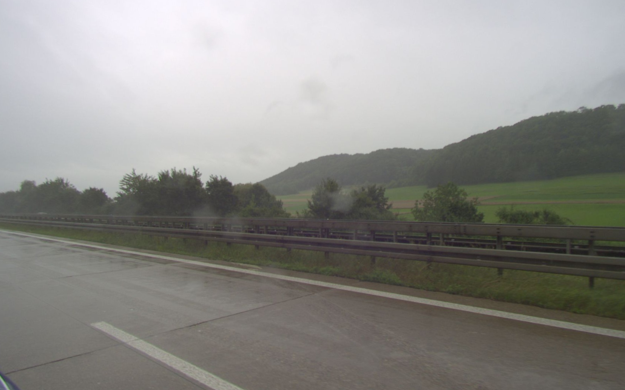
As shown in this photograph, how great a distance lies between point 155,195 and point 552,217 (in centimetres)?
5776

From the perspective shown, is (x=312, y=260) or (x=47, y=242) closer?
(x=312, y=260)

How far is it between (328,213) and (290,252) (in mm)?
30371

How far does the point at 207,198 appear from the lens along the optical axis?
54142mm

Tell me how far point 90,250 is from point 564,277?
15.5 metres

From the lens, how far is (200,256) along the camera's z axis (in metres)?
11.8

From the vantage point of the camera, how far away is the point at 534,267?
6.20 meters

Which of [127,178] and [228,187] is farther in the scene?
[127,178]

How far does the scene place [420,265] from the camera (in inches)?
289

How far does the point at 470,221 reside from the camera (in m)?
31.7

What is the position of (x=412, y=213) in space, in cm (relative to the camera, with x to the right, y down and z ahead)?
(1613, 294, 6091)

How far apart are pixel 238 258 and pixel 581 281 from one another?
26.5 feet

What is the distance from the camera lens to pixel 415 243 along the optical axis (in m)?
10.3

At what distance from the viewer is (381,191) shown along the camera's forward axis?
7123 cm

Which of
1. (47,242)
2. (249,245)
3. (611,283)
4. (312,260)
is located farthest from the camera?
(47,242)

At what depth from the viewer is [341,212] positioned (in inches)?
1553

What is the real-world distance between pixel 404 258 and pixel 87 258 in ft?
34.7

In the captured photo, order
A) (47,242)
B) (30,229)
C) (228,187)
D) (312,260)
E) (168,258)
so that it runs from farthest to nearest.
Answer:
(228,187), (30,229), (47,242), (168,258), (312,260)

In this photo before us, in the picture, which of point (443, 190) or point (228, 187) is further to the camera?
point (443, 190)

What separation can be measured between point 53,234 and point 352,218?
24.8m

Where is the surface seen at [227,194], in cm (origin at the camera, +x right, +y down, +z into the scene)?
(-1186, -9, 5259)

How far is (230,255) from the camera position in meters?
11.4

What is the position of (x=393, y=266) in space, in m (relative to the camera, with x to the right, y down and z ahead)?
(1.74, 1.48, 8.07)
